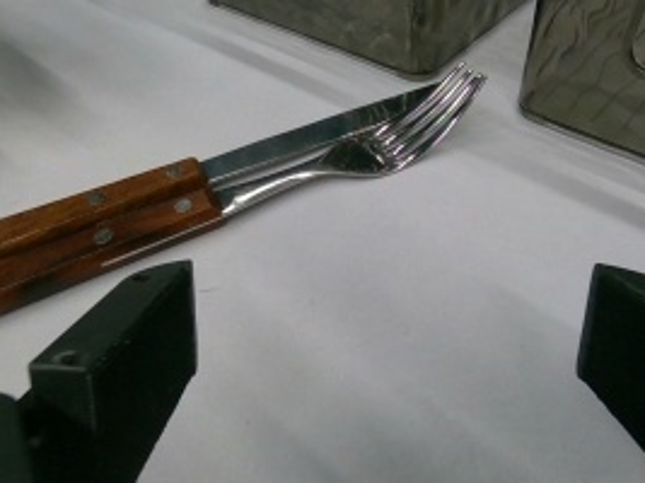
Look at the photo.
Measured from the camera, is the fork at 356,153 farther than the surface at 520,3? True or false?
false
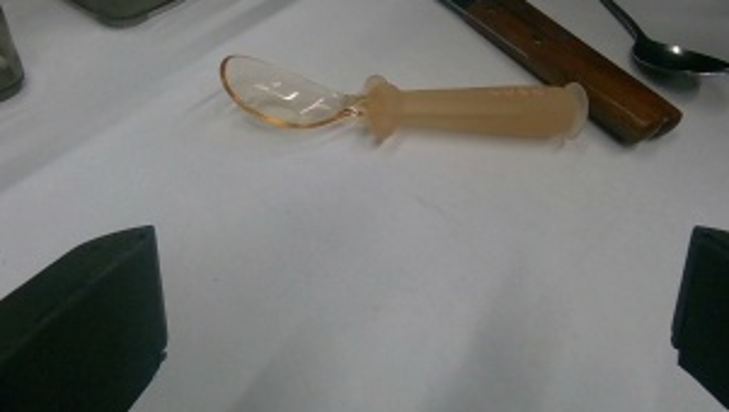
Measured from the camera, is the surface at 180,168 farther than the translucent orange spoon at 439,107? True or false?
false
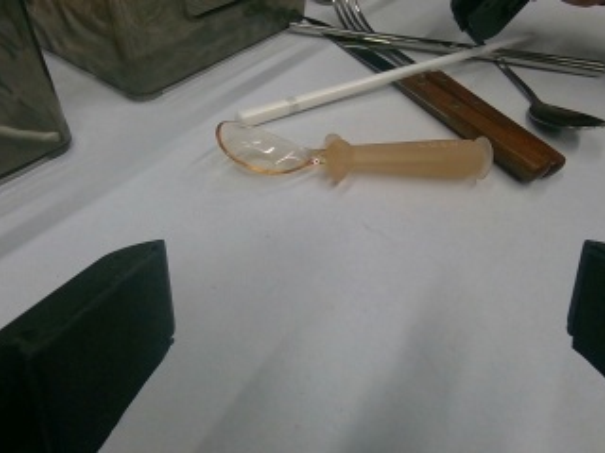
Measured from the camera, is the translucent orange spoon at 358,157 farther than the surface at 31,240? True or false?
true
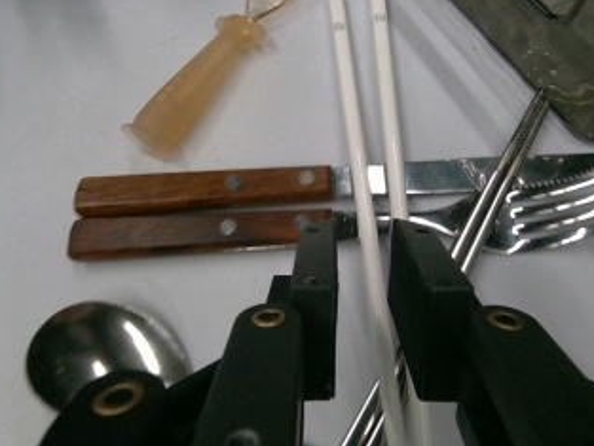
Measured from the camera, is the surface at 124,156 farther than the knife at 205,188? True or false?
true
